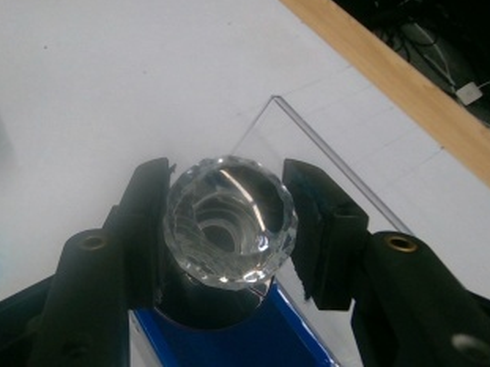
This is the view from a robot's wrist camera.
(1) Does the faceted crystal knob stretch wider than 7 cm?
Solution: No.
